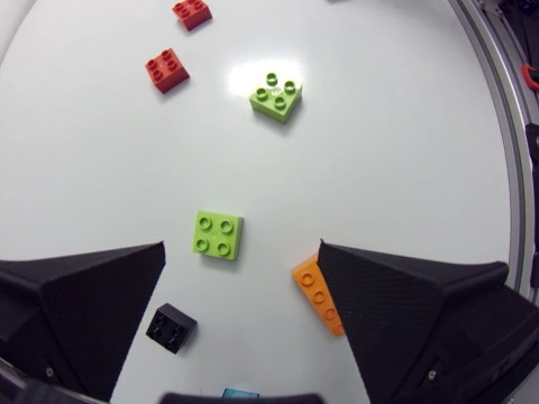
Find the distance between the black brick @ (168, 329) and the camera. I need it in centimetres. Leave out the unit.
17.5

I'd like to know the width of the small green brick @ (218, 235). I need it in centimetres. Leave out the unit.
3.4

From this vantage point, how far off is the long orange brick @ (319, 294)? I need it in centimetres. Leave out the unit.
15.9

